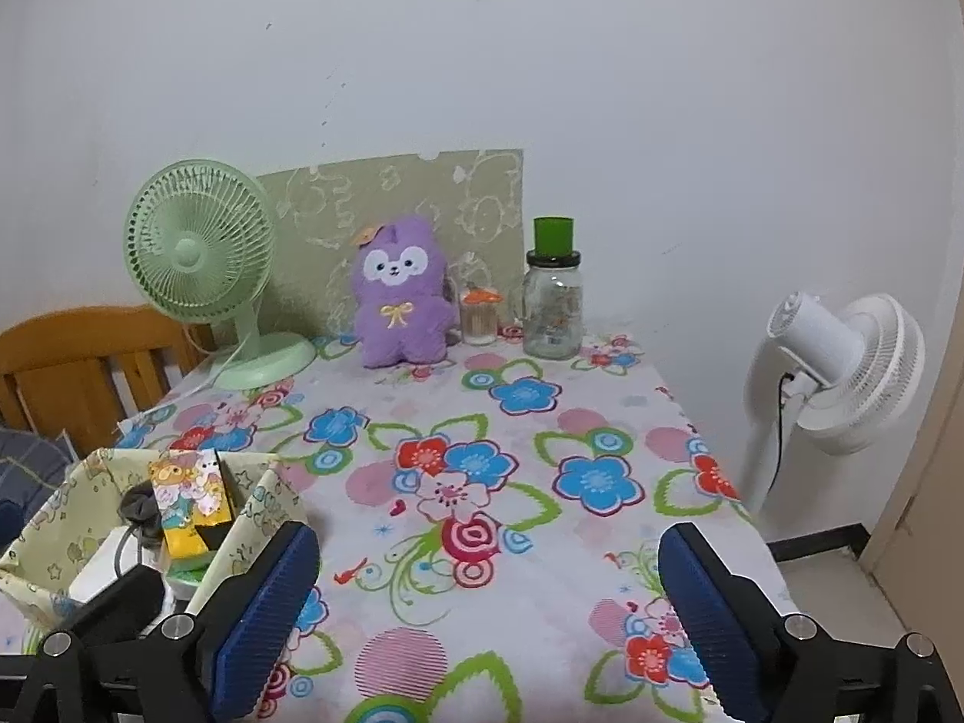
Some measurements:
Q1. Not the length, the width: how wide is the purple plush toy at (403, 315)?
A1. 12.8 cm

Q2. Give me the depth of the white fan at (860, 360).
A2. 57.9 cm

